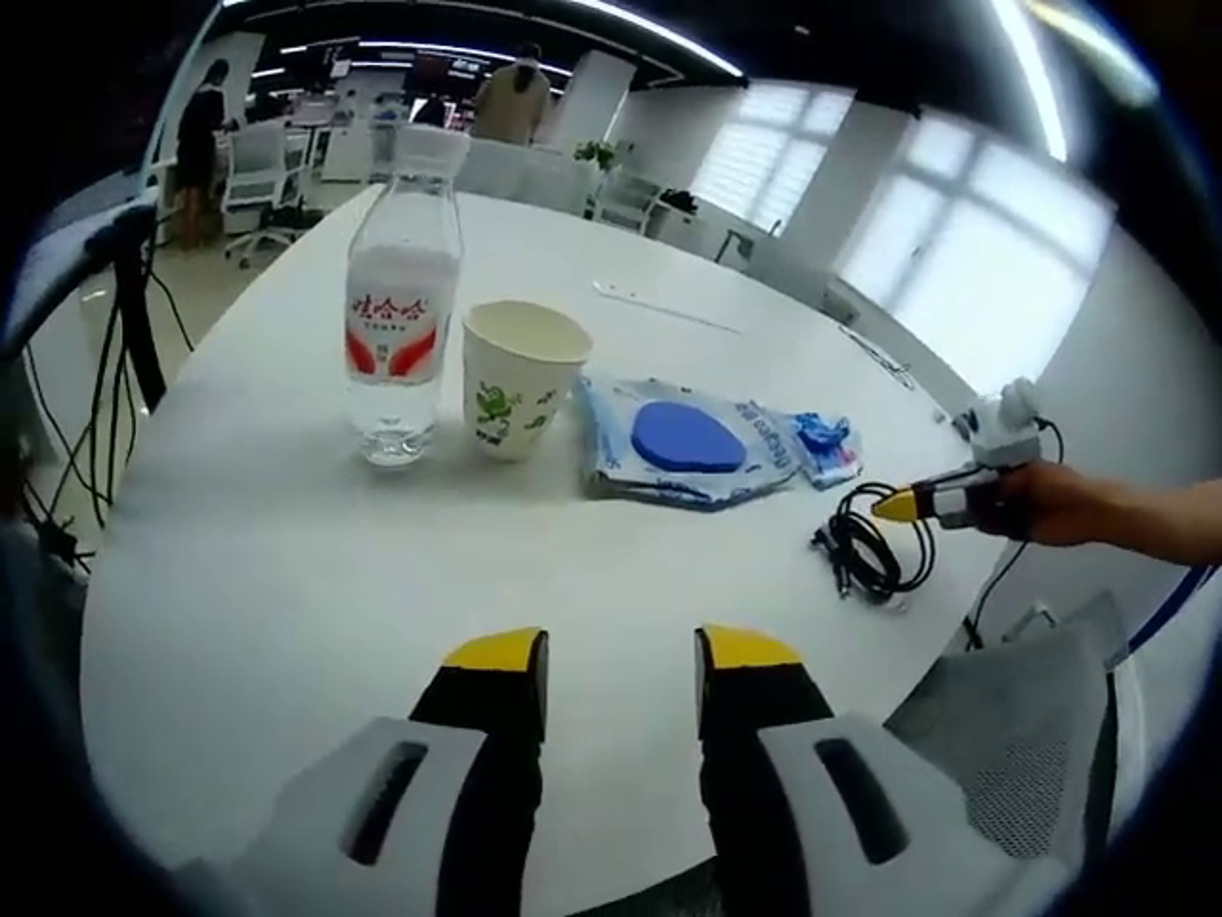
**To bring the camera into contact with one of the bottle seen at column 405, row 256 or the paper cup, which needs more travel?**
The paper cup

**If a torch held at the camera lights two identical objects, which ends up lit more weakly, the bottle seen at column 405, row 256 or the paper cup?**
The paper cup

